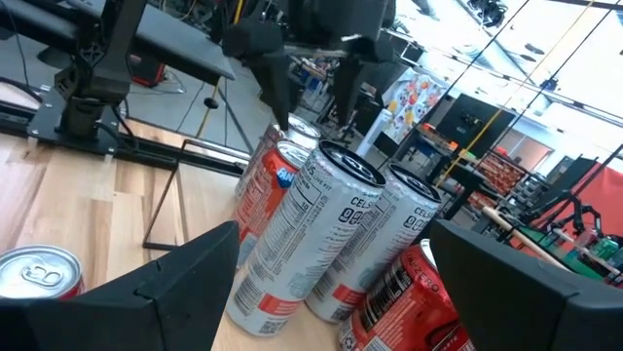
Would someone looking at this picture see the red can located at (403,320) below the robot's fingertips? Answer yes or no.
Yes
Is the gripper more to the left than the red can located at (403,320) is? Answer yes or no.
Yes
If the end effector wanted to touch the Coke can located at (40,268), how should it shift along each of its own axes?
Left: 8.3 in, down: 3.6 in, forward: 3.9 in
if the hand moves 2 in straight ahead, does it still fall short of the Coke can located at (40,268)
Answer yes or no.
Yes
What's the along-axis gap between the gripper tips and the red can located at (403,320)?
Roughly 3.4 in
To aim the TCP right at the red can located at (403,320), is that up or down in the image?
Down
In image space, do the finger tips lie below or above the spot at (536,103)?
Below
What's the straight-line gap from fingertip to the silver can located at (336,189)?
Roughly 3.6 in
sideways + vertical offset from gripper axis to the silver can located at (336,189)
Right: 0.3 in, down: 0.9 in
